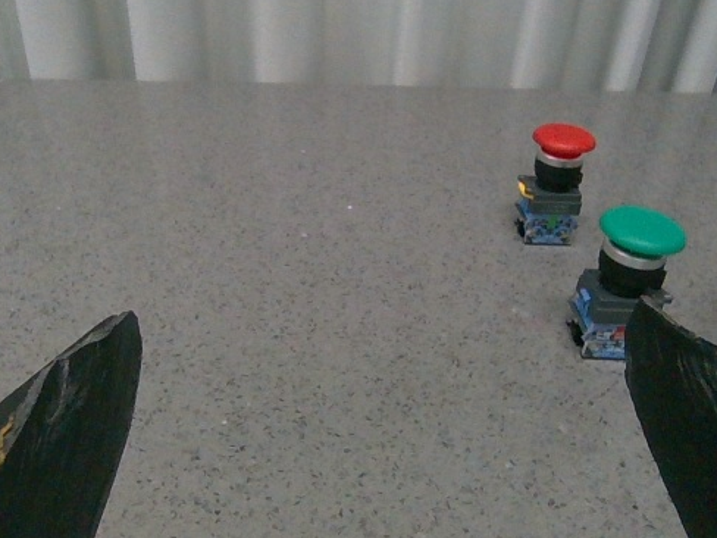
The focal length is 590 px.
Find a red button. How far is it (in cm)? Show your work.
Position in the image: (564, 141)
Opposite edges: (537, 141), (595, 141)
Apparent size = 595 − 537 = 58 px
True size ≈ 3.6 cm
Distance = focal length × true size ÷ apparent size = 590 × 3.6 ÷ 58 = 36.6 cm
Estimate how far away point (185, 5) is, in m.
0.667
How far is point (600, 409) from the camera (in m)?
0.275
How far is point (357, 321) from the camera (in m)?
0.327
